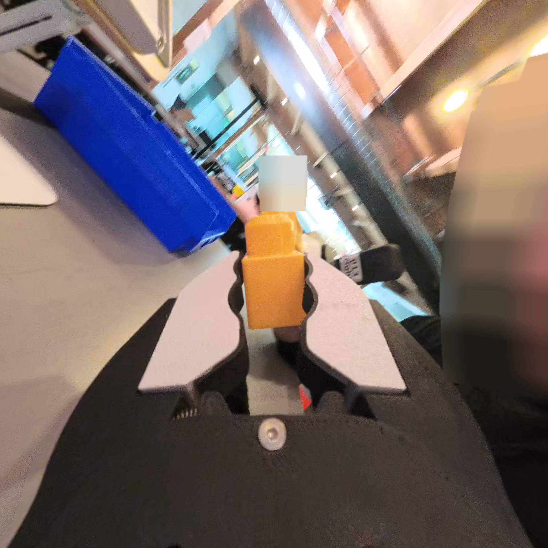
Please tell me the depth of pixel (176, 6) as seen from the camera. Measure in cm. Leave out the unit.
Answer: 484.2
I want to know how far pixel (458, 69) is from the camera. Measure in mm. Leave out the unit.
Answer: 2458
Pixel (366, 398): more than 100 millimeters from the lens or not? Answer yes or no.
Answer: no
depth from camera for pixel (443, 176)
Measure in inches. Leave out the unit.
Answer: 136.0
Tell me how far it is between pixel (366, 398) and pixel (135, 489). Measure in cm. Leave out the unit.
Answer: 5.3
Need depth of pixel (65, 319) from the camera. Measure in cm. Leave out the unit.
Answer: 16.5
